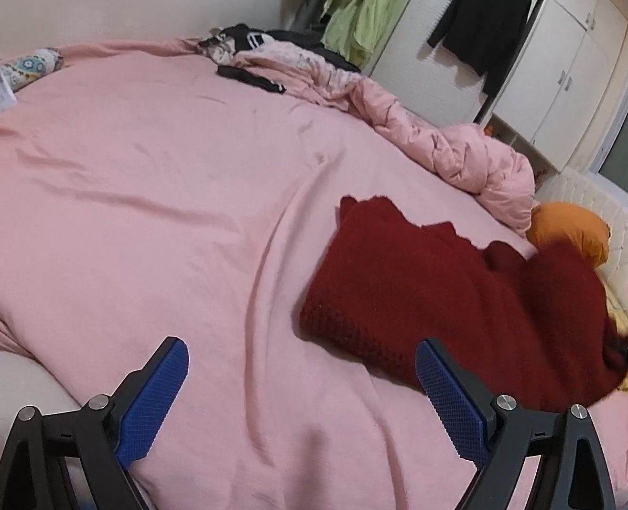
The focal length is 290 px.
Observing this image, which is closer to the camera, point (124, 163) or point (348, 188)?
point (124, 163)

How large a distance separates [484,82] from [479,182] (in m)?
0.980

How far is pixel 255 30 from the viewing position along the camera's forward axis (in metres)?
1.057

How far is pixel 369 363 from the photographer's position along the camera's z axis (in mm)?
209

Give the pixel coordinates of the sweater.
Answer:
(445, 296)

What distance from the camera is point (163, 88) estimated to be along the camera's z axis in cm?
47.6

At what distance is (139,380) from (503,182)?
1052 millimetres

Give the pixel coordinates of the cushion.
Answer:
(571,232)

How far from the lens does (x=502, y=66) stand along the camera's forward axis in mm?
1166

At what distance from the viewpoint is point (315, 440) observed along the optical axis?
14.5 cm

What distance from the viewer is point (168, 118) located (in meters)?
0.386

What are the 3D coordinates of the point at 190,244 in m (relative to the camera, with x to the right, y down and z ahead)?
(-0.093, -0.008, 0.207)

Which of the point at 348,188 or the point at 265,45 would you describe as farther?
the point at 265,45

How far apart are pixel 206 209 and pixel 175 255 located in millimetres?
67

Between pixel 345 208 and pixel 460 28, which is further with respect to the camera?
pixel 460 28

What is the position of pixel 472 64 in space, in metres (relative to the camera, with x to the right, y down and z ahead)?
(0.911, -1.071, 1.222)

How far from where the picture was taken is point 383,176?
58.8 cm

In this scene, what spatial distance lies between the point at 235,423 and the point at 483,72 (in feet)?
6.194

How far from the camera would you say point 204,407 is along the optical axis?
13.1 centimetres
